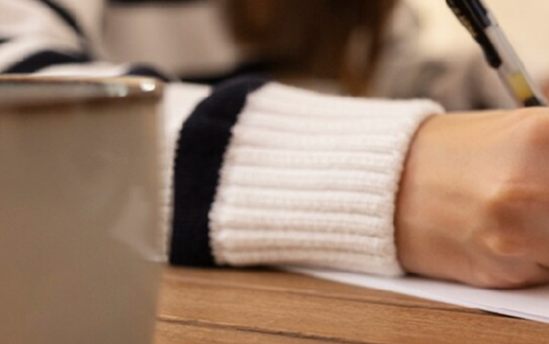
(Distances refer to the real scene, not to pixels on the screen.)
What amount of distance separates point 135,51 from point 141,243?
0.74 metres

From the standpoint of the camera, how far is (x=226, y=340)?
0.30 metres

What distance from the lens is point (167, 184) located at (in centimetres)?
44

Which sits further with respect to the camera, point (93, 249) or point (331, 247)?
point (331, 247)

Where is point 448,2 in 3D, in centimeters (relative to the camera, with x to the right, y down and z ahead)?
(8, -7, 37)

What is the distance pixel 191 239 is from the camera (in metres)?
0.42

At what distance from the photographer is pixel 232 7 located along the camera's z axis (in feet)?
3.15

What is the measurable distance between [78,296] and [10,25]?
495mm

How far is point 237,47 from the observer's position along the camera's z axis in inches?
39.0

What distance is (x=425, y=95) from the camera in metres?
1.08

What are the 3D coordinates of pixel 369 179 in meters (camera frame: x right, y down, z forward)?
(0.04, 0.00, 0.39)

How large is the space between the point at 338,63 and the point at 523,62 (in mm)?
637

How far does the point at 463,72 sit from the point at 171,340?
0.82m

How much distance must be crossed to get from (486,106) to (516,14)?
1.27 meters

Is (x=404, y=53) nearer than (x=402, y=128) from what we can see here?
No

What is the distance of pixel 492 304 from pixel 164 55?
0.67m

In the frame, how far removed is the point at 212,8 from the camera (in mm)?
975

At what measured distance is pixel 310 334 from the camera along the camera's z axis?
0.31 meters

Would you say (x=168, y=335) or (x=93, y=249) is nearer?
(x=93, y=249)

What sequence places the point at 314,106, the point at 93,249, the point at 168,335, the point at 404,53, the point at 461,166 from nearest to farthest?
the point at 93,249 < the point at 168,335 < the point at 461,166 < the point at 314,106 < the point at 404,53

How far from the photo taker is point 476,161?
36 cm

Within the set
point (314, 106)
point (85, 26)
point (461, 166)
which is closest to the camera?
point (461, 166)

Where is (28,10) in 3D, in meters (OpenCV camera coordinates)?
(-0.19, -0.13, 0.66)
